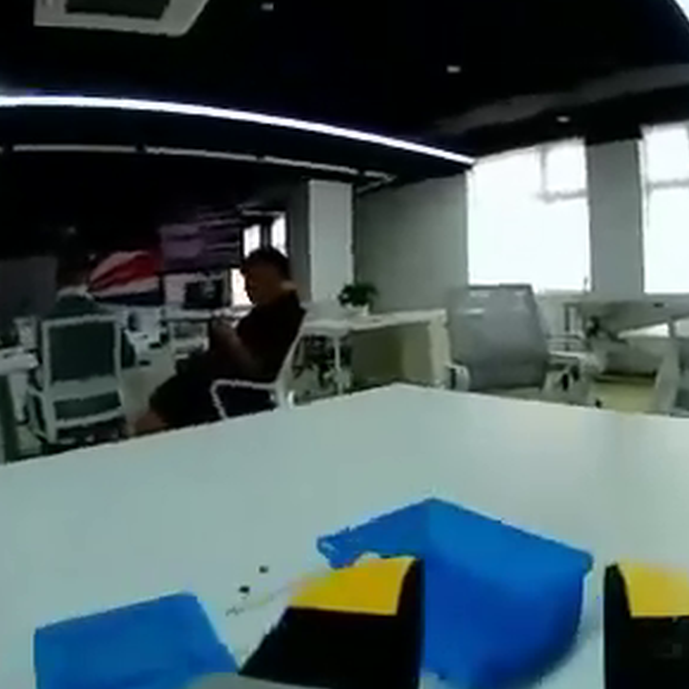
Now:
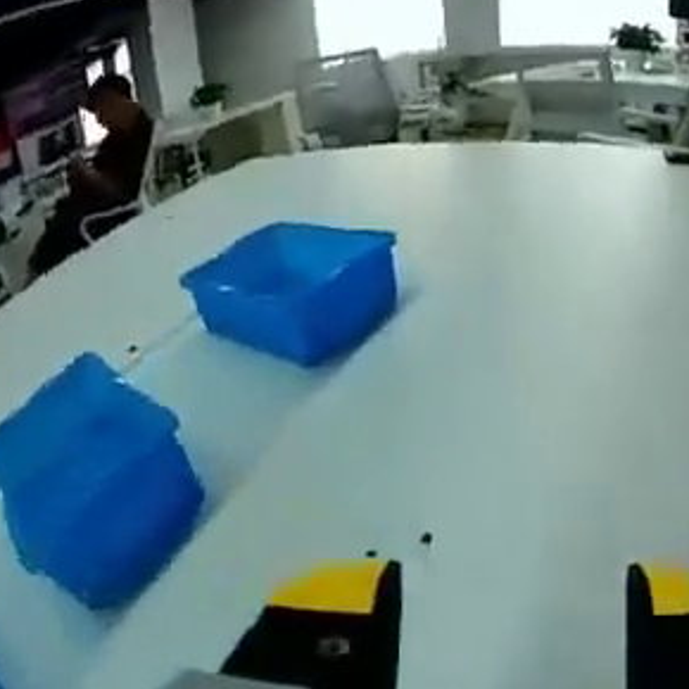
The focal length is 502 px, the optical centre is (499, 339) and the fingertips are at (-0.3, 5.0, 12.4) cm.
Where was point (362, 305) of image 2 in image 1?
[540, 642]
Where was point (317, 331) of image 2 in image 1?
[485, 659]
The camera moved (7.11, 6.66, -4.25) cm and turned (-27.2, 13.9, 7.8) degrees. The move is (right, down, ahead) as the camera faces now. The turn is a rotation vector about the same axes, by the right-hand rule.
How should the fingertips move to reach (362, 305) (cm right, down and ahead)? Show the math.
In image 1: (540, 642)
Lens distortion: too large to triangulate
Depth by eye ≈ 36.3 cm
Right of the camera ≈ -10.2 cm
Down from the camera ≈ -2.6 cm
Offset = (right, down, depth) − fingertips = (-10.2, -2.6, 36.3) − (-0.3, 5.0, 12.4) = (-9.9, -7.6, 23.9) cm
Between the fingers? no
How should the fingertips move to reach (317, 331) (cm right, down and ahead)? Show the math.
In image 1: (485, 659)
Lens distortion: too large to triangulate
Depth by eye ≈ 32.8 cm
Right of the camera ≈ -12.5 cm
Down from the camera ≈ -0.6 cm
Offset = (right, down, depth) − fingertips = (-12.5, -0.6, 32.8) − (-0.3, 5.0, 12.4) = (-12.2, -5.6, 20.4) cm
Between the fingers? no
